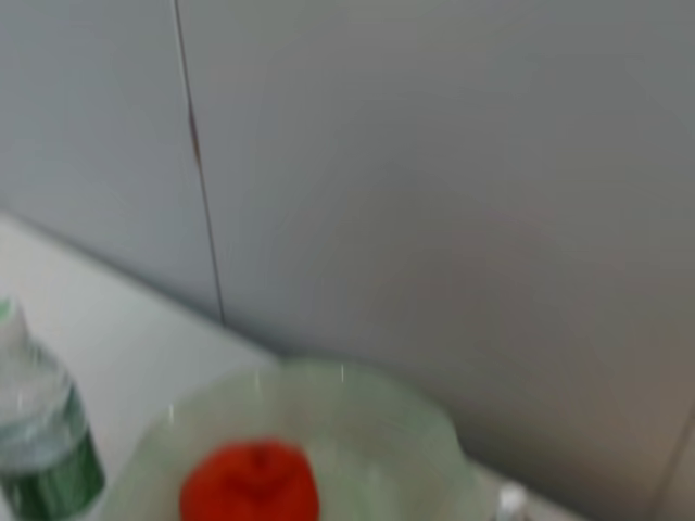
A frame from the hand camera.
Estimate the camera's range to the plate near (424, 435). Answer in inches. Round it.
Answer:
~17 inches.
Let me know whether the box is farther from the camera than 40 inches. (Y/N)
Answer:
Can't see any box.
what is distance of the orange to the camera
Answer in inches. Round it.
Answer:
~15 inches.
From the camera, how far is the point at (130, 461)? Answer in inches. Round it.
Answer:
~18 inches.
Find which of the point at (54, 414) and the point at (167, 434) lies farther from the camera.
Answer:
The point at (167, 434).
